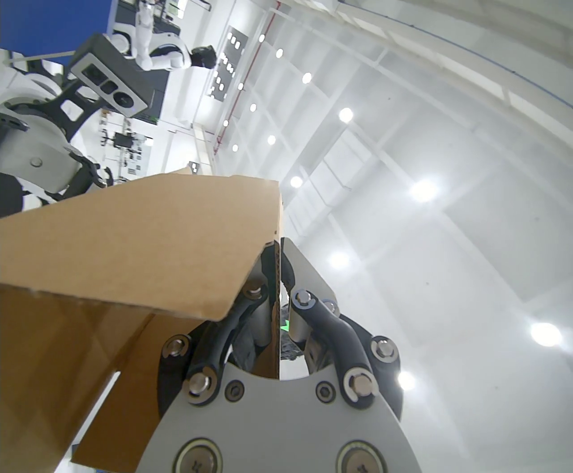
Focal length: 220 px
Where along the depth axis is the carton seen at <112, 251>, counting from the camera? In m, please. Number only.
0.08
Quick one: how much further out is the spot at <370, 139> than the spot at <482, 210>? In m, please. Number only.
1.41
Could you figure out which of the spot at <208, 277> and the spot at <438, 368> is farther away?
spot at <438, 368>
The spot at <499, 329> and the spot at <445, 120>: which one is nearer to the camera?
spot at <499, 329>
Less than 8 m between the lens and the spot at <412, 332>?
yes
Work out how far the spot at <412, 332> is from the spot at <208, 277>. In m, please. Number only.
4.21
